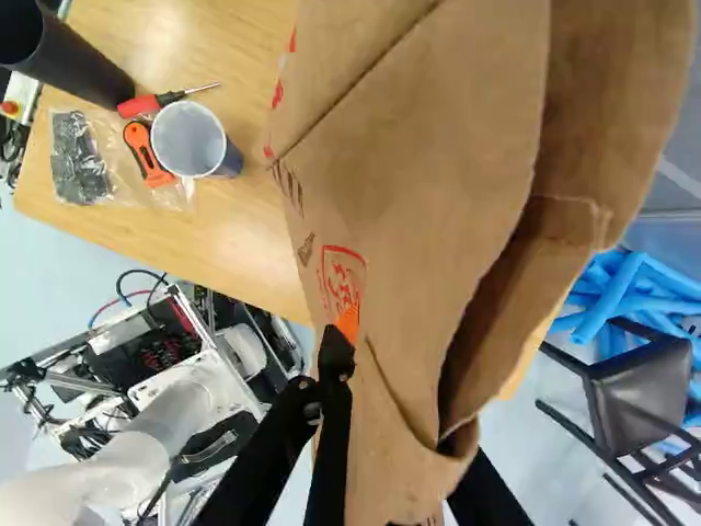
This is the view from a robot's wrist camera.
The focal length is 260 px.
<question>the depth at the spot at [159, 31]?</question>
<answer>42.3 cm</answer>
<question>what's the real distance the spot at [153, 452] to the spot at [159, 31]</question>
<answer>71.8 cm</answer>
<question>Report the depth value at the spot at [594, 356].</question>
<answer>139.2 cm</answer>
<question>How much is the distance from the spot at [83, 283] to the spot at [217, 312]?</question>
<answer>80.9 cm</answer>
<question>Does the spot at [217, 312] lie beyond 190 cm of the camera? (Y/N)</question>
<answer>N</answer>
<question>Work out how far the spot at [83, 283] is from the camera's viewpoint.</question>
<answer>114.1 cm</answer>
